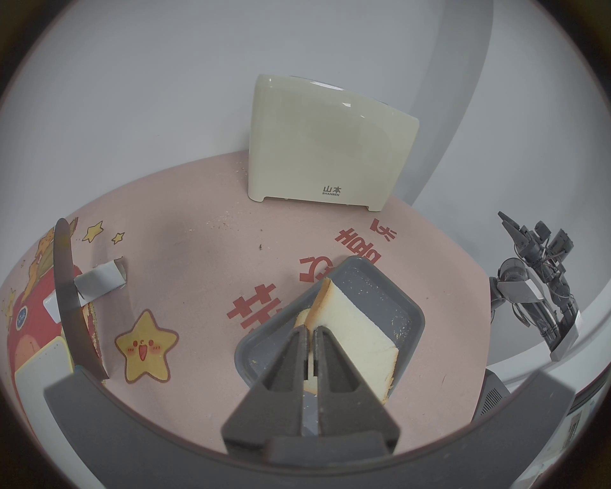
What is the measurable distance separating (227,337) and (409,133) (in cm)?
31.8

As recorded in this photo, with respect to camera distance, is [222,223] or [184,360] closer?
[184,360]

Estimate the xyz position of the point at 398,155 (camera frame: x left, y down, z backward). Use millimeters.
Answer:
(-136, -129, -208)

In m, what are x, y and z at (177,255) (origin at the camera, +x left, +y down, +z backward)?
(0.136, 0.013, -0.151)

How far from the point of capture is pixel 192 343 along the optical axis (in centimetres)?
10.4

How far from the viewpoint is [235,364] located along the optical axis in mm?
100

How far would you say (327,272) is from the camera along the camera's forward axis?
0.18m

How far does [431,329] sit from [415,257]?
110 mm

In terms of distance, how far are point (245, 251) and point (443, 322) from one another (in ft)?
0.81

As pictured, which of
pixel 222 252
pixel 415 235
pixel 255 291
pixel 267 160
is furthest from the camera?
pixel 415 235

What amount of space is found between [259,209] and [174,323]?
6.64 inches

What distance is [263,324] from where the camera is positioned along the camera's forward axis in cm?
11.7

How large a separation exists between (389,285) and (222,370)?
175 mm

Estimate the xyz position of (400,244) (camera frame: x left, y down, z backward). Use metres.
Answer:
(-0.147, 0.001, -0.236)

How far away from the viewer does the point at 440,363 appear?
0.12 metres

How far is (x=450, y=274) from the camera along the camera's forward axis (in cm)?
21.2

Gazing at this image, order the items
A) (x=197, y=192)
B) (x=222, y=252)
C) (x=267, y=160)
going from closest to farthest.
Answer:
(x=222, y=252)
(x=267, y=160)
(x=197, y=192)

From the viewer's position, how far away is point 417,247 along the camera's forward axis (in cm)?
23.9

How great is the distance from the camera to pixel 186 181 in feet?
0.80

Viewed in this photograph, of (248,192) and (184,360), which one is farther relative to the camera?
(248,192)

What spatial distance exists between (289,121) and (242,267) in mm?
165

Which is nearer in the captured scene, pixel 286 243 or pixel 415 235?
pixel 286 243

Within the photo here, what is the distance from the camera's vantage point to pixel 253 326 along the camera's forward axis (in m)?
0.12
